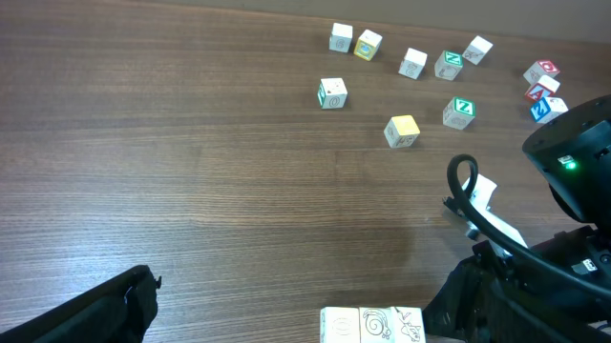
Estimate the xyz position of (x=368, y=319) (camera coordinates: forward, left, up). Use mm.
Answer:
(273, -55, -130)

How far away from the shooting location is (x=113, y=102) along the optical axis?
0.385 m

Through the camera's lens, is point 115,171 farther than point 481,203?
Yes

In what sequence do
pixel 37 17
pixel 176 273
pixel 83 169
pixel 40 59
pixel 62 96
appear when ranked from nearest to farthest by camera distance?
pixel 176 273 → pixel 83 169 → pixel 62 96 → pixel 40 59 → pixel 37 17

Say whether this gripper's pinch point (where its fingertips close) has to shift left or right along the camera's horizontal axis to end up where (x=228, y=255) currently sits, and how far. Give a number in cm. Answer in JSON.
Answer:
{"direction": "left", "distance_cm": 7.8}

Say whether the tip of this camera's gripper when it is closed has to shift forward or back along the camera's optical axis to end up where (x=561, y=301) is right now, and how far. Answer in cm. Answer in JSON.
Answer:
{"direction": "forward", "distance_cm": 10.9}

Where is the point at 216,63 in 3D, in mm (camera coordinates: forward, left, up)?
(444, 130, 157)

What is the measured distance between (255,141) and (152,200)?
0.441ft

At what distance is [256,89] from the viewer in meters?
0.429

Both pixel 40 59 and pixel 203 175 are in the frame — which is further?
pixel 40 59

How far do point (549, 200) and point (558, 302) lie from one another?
0.841 ft

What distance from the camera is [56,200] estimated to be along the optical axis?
0.314 meters

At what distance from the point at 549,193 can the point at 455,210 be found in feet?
0.750

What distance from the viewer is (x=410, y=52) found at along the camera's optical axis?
47.0 cm

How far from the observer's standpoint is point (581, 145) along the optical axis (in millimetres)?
173

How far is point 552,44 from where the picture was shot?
23.60 inches

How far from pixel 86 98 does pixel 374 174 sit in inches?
14.60

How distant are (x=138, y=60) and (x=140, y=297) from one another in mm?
431

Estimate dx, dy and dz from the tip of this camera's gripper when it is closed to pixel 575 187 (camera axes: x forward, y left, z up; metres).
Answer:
(0.089, -0.163, 0.025)

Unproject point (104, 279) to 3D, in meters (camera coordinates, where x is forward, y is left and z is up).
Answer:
(0.285, 0.188, -0.100)

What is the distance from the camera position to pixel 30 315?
0.864ft

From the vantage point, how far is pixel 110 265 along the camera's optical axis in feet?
0.957

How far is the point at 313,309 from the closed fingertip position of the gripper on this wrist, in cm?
22.5

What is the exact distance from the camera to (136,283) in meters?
0.085

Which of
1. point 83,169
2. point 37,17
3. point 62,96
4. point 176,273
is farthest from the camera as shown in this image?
point 37,17

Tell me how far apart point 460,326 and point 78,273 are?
0.341 m
